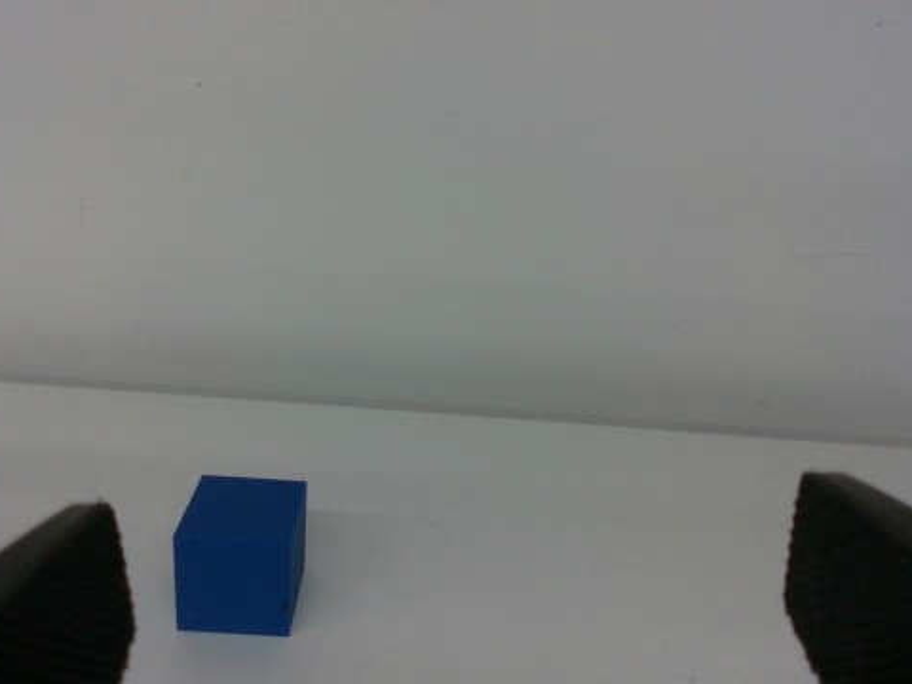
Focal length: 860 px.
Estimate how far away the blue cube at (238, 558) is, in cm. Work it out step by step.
Actual span ≈ 7.0 cm
Opposite edges: (234, 634), (243, 478)
Span in the image = √((243 − 234)² + (634 − 478)²) = 156 px
Distance from the camera = focal length × actual span / span in the image = 860 × 7.0 / 156 = 38.6 cm
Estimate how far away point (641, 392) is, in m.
0.666
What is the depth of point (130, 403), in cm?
59.4
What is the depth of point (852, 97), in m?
0.581
